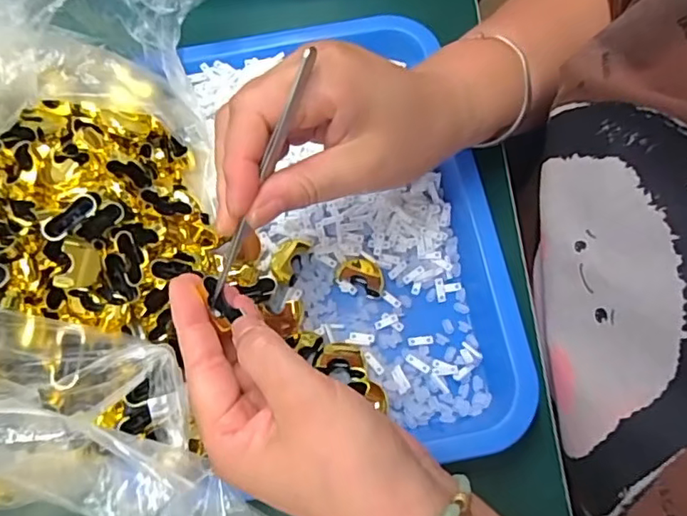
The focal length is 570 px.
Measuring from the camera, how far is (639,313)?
0.792ft

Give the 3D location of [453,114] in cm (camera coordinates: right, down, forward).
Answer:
(5.2, -6.8, 26.8)

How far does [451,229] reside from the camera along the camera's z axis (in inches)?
13.75

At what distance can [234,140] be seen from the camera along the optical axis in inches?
9.12

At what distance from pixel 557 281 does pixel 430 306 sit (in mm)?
82

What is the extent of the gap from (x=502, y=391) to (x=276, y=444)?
0.140 meters

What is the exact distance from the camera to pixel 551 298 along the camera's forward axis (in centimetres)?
28.4

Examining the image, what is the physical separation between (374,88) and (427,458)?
165 mm

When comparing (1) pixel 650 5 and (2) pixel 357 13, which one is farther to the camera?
(2) pixel 357 13

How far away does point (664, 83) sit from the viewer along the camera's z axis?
0.250 metres

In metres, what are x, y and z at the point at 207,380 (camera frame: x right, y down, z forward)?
(-0.060, 0.054, 0.251)

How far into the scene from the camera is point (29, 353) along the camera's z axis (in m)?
0.271

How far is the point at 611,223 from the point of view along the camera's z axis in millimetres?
261

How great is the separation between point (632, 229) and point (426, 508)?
0.148m

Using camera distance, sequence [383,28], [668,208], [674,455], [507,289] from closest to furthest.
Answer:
1. [674,455]
2. [668,208]
3. [507,289]
4. [383,28]

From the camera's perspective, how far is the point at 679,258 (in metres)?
0.232

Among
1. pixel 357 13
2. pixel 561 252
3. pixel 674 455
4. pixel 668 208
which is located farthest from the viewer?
pixel 357 13

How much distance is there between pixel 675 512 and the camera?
7.85 inches

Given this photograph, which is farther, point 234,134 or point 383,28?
point 383,28

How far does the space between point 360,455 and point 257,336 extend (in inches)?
2.60

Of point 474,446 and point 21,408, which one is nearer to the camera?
point 21,408

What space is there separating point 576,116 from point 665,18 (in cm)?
5.3

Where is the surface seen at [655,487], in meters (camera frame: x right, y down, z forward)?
(0.115, 0.084, 0.209)
